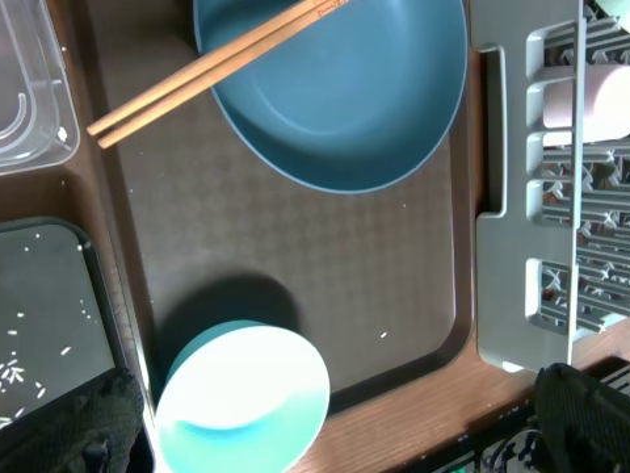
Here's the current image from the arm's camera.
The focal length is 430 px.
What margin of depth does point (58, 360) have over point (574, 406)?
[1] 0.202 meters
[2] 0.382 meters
1
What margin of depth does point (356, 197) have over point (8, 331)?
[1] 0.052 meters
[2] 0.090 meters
2
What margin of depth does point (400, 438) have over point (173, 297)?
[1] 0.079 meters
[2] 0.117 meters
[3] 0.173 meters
2
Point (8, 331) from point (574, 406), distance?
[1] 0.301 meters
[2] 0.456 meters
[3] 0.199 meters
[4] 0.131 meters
1
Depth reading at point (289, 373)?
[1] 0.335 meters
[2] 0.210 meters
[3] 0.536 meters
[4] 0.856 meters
1
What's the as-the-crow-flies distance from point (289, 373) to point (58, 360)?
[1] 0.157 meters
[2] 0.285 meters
1
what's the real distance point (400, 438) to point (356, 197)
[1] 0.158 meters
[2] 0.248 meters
2
